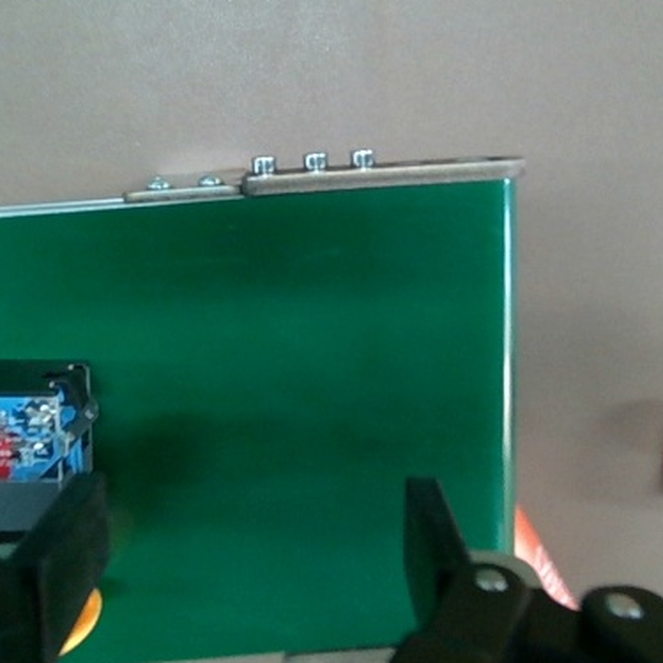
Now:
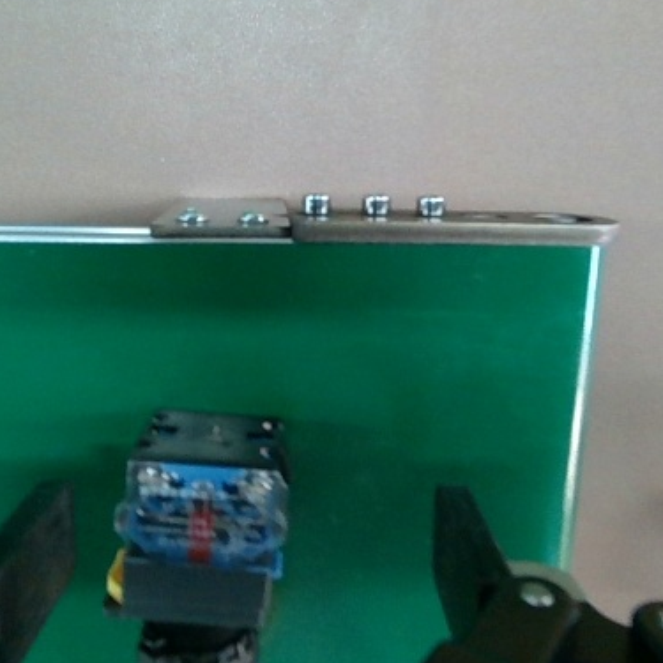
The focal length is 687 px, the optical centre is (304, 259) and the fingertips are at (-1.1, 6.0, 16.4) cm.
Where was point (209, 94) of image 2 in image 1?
[173, 81]
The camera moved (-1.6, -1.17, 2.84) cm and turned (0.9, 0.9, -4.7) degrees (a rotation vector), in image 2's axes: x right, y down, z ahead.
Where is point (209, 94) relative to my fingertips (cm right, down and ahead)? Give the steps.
Same point in image 1: (173, 81)
Lens distortion: small
With the camera's turn undone = (173, 81) rotated by (-0.9, -0.9, 4.7) degrees = (177, 81)
Shift in x = 177 - 209 = -32 px
Pixels from centre = 177 - 304 = -127 px
Depth = (focal length · move right - pixels from centre · move ahead) / shift = (687 · (-1.6) - (-127) · 2.84) / (-32) = (-1099.2 - (-360.68)) / (-32) = -738.52 / (-32) = 23.1 cm
Right of the camera = (x - centre x) · depth / focal length = (209 - 304) · 23.1 / 687 = -3.2 cm
Down from the camera = (y - centre y) · depth / focal length = (94 - 259) · 23.1 / 687 = -5.5 cm
From the fingertips = (right, down, depth) - fingertips = (-3.2, -5.5, 23.1) - (-1.1, 6.0, 16.4) = (-2.1, -11.5, 6.7) cm
Between the fingers? no
